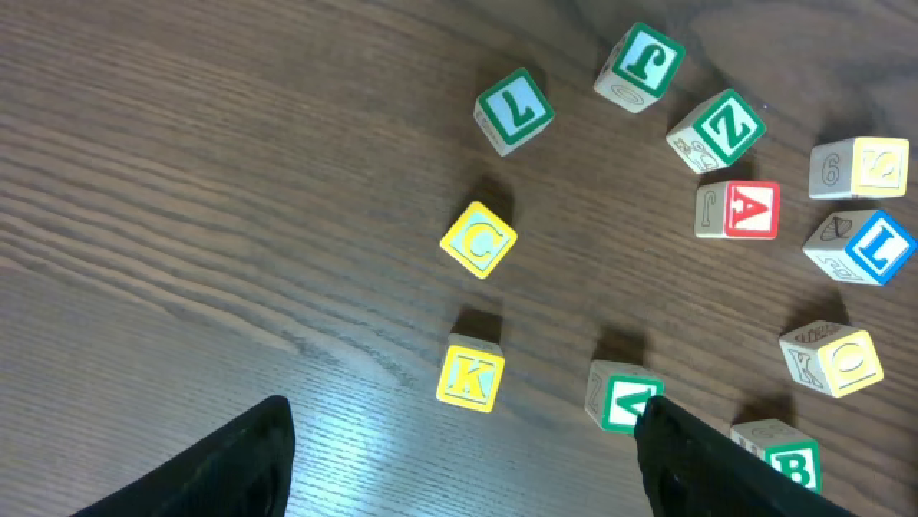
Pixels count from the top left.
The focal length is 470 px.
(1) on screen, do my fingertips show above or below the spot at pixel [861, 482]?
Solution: above
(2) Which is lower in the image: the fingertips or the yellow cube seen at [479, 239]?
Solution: the fingertips
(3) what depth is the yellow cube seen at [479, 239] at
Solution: approximately 23.9 centimetres
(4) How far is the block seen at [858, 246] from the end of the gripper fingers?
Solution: approximately 26.3 centimetres
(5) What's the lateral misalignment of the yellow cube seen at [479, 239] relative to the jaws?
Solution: 0.9 centimetres to the right
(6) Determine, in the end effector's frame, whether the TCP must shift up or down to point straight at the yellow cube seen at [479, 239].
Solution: down
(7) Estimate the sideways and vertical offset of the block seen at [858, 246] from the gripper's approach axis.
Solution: 21.1 centimetres to the right and 3.0 centimetres down
